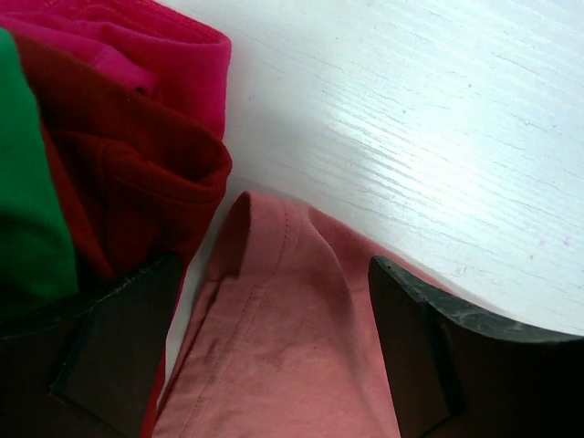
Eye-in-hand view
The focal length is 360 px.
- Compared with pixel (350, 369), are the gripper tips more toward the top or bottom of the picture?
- top
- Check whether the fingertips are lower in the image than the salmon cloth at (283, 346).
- no
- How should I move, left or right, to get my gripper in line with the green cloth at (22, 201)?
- left
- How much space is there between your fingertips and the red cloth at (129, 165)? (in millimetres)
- 68 mm
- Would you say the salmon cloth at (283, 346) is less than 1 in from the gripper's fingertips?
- no
